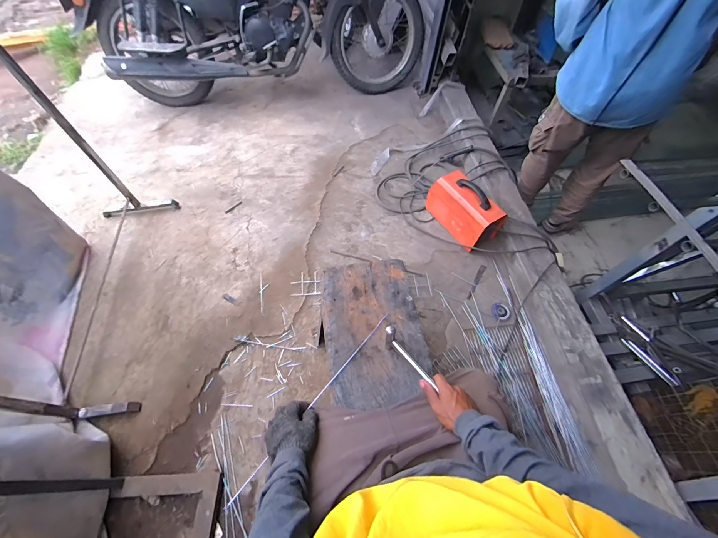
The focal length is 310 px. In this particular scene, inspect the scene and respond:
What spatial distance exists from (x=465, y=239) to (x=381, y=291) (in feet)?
2.305

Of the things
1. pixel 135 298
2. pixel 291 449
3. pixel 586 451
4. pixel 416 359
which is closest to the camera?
pixel 291 449

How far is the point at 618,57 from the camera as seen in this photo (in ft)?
3.233

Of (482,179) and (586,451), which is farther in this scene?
(482,179)

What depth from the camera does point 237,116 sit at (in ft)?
6.526

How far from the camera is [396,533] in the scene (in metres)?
0.253

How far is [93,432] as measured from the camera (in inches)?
40.29

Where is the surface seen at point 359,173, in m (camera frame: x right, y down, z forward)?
(0.001, -0.528, 1.695)

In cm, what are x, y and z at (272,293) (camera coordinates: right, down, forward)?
(-36.4, 10.5, 129.5)

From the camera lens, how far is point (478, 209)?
1288 millimetres

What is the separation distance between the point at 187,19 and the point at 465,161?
1.713m

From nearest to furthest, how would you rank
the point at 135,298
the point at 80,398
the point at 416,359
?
the point at 416,359 → the point at 80,398 → the point at 135,298

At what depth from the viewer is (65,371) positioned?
1107 mm

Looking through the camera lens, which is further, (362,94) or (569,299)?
(362,94)

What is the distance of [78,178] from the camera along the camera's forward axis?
5.410ft

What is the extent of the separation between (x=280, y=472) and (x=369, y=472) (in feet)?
0.523

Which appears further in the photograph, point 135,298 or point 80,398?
point 135,298

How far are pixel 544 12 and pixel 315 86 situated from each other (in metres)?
1.467

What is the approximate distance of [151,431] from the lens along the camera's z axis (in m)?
1.025

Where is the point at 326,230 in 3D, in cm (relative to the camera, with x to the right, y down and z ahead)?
(-15.7, -18.8, 150.4)

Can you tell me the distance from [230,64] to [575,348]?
2.258 m

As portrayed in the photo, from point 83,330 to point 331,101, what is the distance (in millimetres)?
1874

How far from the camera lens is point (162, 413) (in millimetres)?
1051
